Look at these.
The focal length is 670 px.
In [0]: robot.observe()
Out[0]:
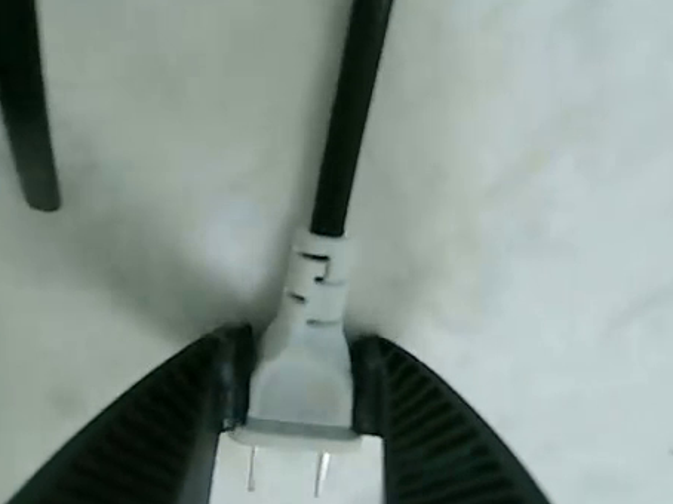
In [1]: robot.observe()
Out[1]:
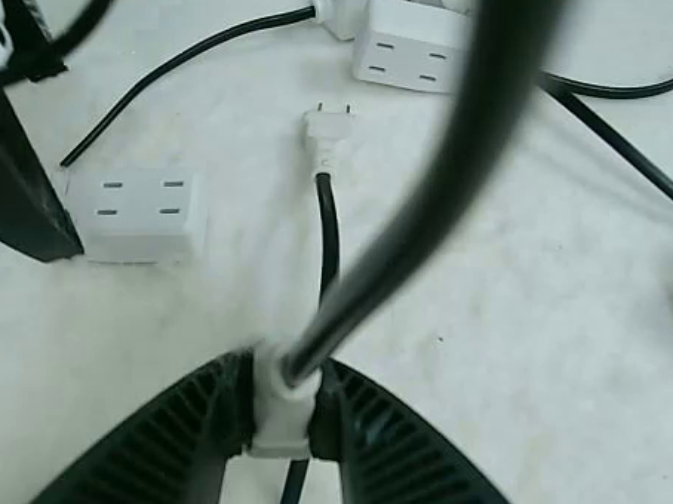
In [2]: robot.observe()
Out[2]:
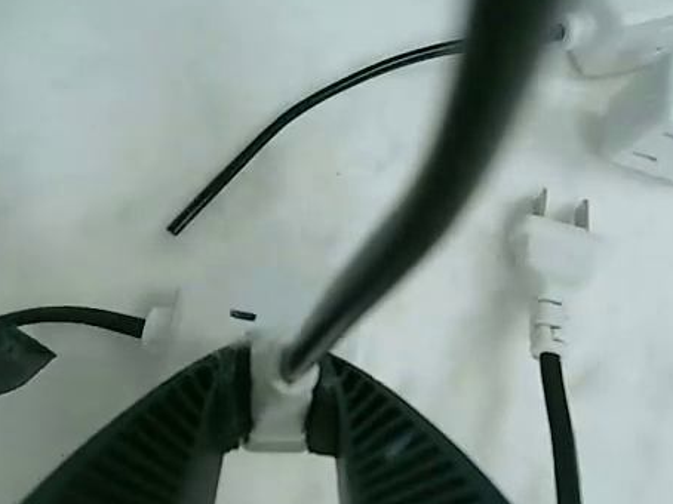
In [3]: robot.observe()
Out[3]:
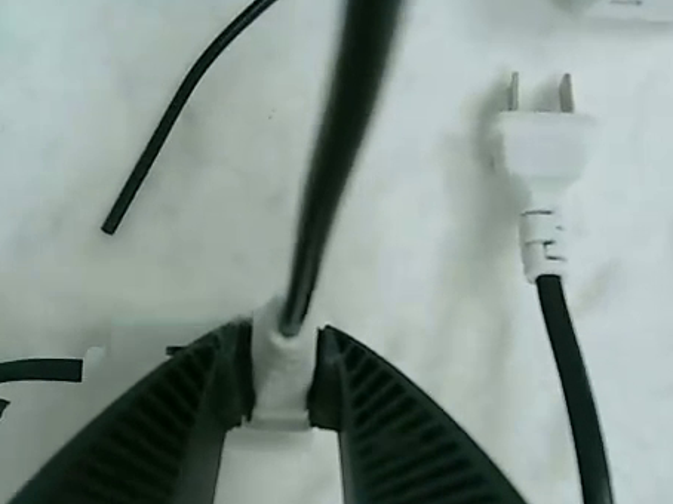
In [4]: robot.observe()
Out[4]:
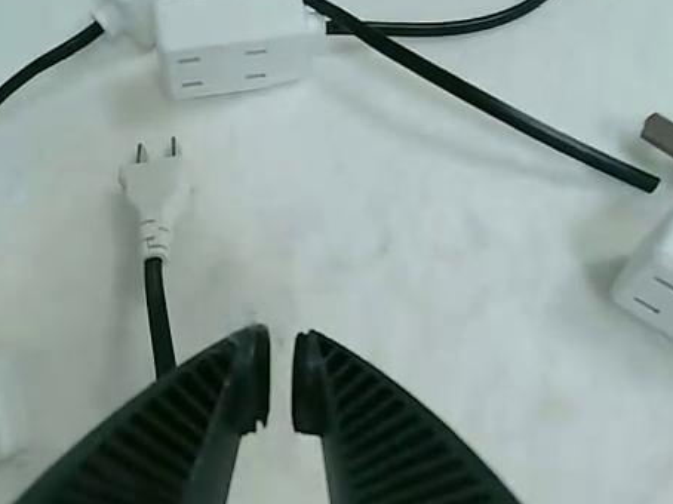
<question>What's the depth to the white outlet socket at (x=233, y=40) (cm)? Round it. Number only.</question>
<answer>21</answer>
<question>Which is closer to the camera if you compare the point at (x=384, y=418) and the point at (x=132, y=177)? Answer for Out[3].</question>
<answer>point at (x=384, y=418)</answer>
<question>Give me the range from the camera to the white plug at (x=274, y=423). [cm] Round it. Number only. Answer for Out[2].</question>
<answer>13</answer>
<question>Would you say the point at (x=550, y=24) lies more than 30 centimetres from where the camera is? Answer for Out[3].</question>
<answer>no</answer>
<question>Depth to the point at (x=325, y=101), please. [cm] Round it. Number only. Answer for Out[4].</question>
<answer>23</answer>
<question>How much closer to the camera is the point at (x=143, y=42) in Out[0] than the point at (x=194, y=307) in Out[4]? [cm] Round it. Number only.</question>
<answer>10</answer>
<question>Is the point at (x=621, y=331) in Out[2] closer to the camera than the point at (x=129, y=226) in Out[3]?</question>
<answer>no</answer>
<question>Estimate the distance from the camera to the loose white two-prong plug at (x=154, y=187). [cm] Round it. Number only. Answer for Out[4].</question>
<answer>21</answer>
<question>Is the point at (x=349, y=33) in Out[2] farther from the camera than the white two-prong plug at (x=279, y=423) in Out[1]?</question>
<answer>yes</answer>
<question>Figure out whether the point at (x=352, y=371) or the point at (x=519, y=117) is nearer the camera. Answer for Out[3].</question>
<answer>point at (x=352, y=371)</answer>
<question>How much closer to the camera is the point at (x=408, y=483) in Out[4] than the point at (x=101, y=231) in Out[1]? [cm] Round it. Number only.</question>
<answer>13</answer>
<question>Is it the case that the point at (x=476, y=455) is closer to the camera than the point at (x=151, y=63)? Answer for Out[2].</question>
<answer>yes</answer>
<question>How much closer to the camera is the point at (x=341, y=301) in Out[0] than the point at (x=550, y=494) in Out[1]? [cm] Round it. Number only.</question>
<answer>8</answer>
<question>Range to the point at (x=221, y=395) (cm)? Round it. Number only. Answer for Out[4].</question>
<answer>11</answer>
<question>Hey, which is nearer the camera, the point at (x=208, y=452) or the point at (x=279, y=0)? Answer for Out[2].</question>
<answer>point at (x=208, y=452)</answer>
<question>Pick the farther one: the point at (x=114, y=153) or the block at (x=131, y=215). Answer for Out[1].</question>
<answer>point at (x=114, y=153)</answer>
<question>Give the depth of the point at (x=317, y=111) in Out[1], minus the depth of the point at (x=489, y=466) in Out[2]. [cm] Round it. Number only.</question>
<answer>10</answer>
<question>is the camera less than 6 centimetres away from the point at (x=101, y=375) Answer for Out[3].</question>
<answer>no</answer>
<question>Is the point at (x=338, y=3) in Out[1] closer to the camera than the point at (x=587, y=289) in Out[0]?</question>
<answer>no</answer>
